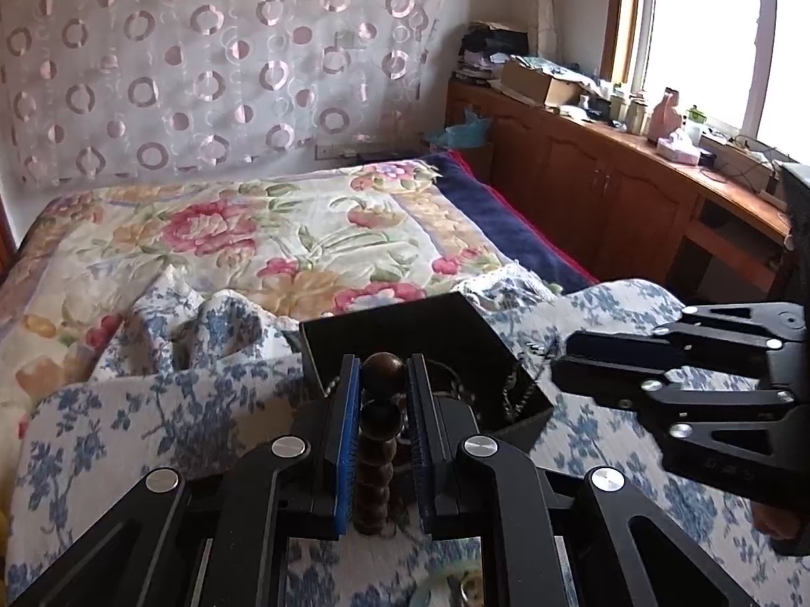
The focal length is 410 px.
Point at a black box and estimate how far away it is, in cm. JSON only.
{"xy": [445, 327], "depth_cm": 31.6}
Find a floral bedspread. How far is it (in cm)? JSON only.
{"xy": [364, 236], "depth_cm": 105.1}
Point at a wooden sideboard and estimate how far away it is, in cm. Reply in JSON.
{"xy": [594, 188], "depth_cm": 141.5}
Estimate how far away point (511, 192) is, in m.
1.858
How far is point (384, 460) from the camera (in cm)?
11.9
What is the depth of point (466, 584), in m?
0.177
